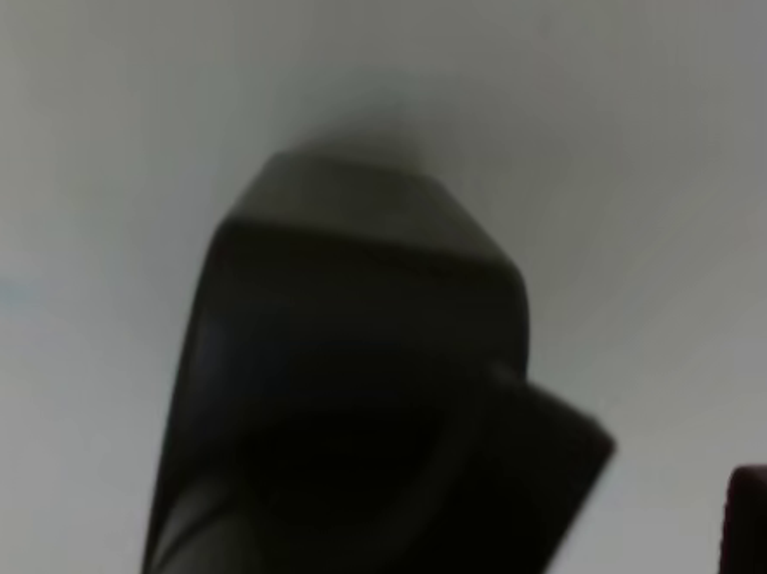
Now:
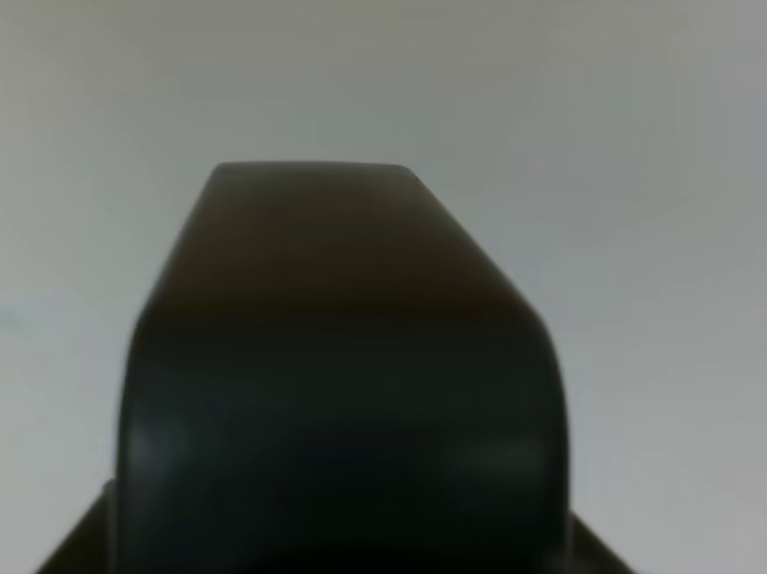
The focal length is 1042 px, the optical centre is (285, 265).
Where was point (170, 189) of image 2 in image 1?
[236, 150]
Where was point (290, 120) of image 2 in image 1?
[386, 58]
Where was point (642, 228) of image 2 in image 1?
out of view
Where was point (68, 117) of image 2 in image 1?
[106, 62]
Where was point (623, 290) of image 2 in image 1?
out of view
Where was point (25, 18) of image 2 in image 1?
out of view
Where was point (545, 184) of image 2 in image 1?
[717, 130]
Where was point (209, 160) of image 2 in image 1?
[283, 112]
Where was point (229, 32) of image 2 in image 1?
out of view
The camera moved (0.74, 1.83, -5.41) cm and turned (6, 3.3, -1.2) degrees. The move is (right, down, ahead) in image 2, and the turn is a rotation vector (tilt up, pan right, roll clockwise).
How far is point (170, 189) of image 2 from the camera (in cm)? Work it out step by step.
Same point in image 1: (236, 150)
Lens distortion: small
Without the rotation = (236, 150) rotated by (-6, -3.3, 1.2) degrees = (177, 258)
Parallax in y = 258 − 189 = 69 px
Pixels from centre = 258 − 265 = -7 px
Depth = (focal length × move down − pixels from centre × move ahead) ÷ parallax = (1042 × 1.83 − (-7) × (-5.41)) ÷ 69 = (1906.86 − 37.87) ÷ 69 = 1868.99 ÷ 69 = 27.1 cm
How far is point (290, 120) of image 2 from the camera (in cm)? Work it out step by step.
Same point in image 1: (386, 58)
Lens distortion: small
Without the rotation = (386, 58) rotated by (-6, -3.3, 1.2) degrees = (328, 172)
Parallax in y = 172 − 120 = 52 px
Pixels from centre = 172 − 265 = -93 px
Depth = (focal length × move down − pixels from centre × move ahead) ÷ parallax = (1042 × 1.83 − (-93) × (-5.41)) ÷ 52 = (1906.86 − 503.13) ÷ 52 = 1403.73 ÷ 52 = 27.0 cm
